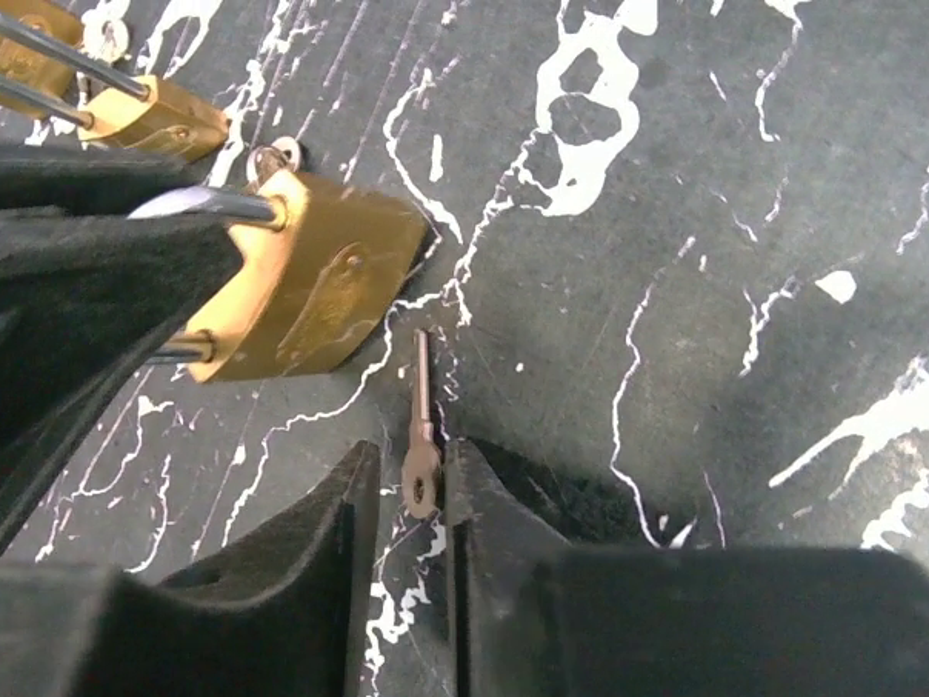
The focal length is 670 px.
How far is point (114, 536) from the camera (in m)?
0.202
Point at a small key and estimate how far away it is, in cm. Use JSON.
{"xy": [423, 454], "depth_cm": 15.6}
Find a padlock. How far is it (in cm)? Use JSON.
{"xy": [288, 319], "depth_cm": 13.7}
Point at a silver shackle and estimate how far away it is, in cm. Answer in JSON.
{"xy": [102, 73], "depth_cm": 15.7}
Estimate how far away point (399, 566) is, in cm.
15.9
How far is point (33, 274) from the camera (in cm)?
8.2
